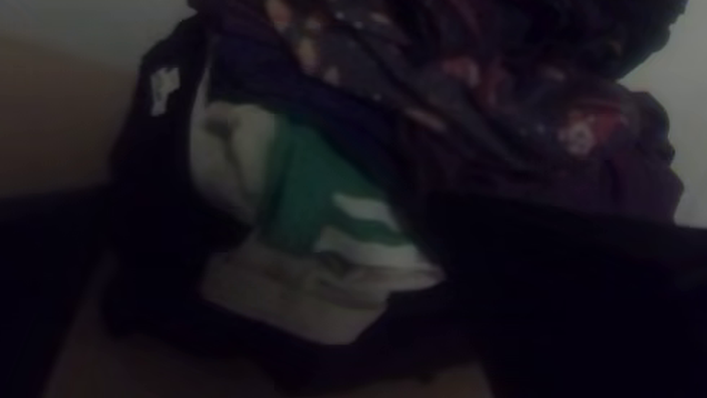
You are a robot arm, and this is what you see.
Prompt: Could you figure out which of the spot at column 94, row 46 and the spot at column 688, row 136 is farther away?
Response: the spot at column 688, row 136

Prompt: Give an estimate of the distance between the spot at column 87, row 356 and the spot at column 371, row 111.
Response: 186 millimeters

Prompt: Distance of the spot at column 87, row 356 from camera < 90 millimeters?
Response: no

